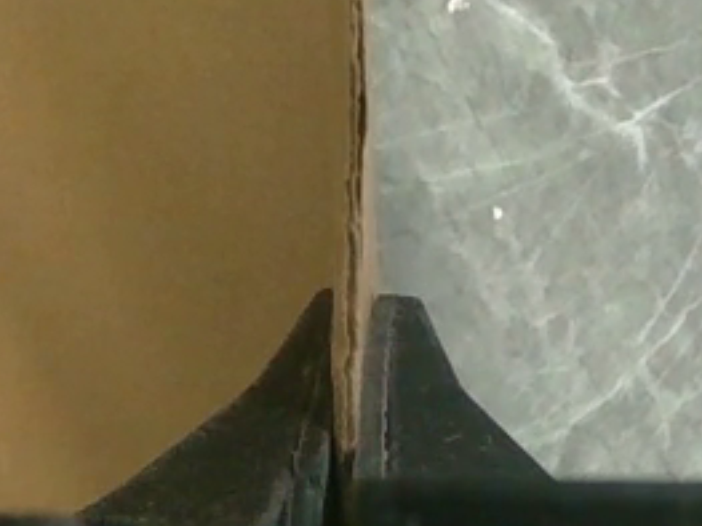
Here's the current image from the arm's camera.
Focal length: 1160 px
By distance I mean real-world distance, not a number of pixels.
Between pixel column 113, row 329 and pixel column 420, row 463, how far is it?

About 12.0 centimeters.

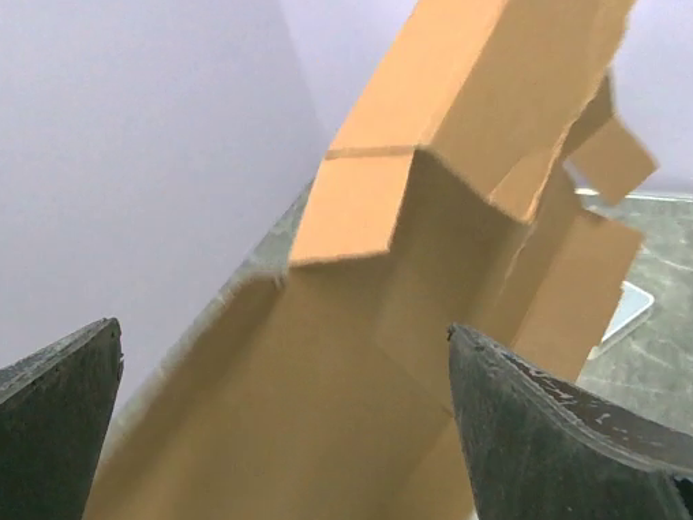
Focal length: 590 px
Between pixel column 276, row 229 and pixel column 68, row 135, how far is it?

About 39.6 centimeters.

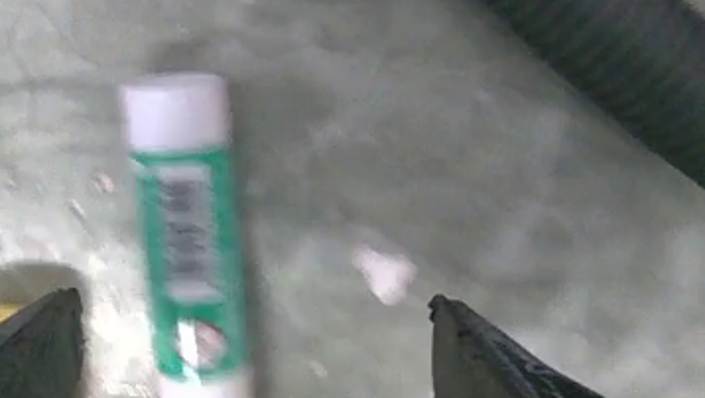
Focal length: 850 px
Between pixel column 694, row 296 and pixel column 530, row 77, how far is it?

About 6.1 centimeters.

